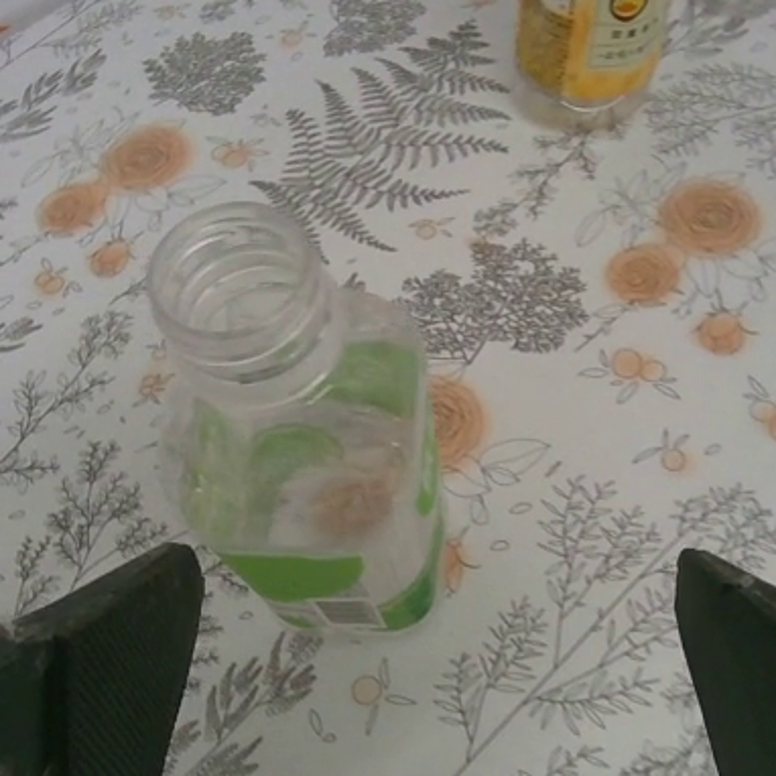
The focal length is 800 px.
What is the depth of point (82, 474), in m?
0.299
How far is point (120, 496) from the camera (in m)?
0.293
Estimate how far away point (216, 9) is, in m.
0.408
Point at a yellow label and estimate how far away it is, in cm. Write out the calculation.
Location: (590, 35)
Endpoints: (519, 39), (663, 39)
Size in the image = 663 - 519 = 144 px
Real size: about 5.8 cm
Depth = focal length * real size / size in the image = 800 * 5.8 / 144 = 32.2 cm
